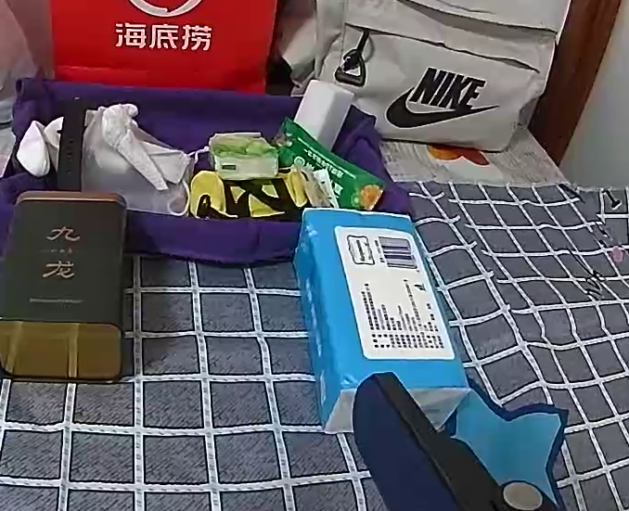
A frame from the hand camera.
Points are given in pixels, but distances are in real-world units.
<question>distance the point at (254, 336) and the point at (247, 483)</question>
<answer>114 mm.</answer>
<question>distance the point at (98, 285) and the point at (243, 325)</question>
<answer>120 mm.</answer>
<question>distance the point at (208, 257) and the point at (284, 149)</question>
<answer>156 mm.</answer>
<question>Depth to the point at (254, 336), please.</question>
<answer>401 mm.</answer>
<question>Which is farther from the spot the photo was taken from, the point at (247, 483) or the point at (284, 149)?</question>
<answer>The point at (284, 149).</answer>
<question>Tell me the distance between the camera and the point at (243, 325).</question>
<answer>404 mm.</answer>
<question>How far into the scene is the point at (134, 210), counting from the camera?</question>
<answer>403 mm.</answer>
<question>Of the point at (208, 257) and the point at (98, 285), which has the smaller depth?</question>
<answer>The point at (98, 285).</answer>
